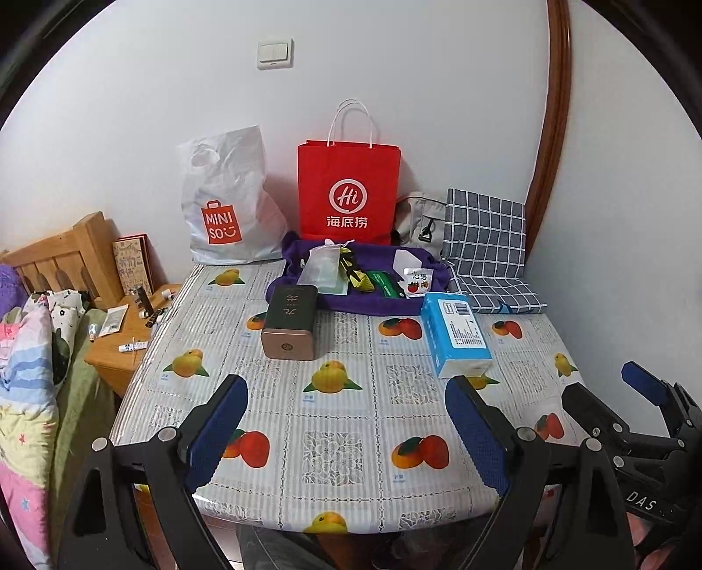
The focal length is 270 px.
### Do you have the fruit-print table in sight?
Yes

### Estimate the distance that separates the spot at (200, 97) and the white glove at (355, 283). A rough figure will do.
No white glove in this image

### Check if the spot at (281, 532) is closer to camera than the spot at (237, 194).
Yes

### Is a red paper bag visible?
Yes

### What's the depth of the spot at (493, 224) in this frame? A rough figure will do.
59 centimeters

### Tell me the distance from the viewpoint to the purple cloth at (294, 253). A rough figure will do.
61 centimeters

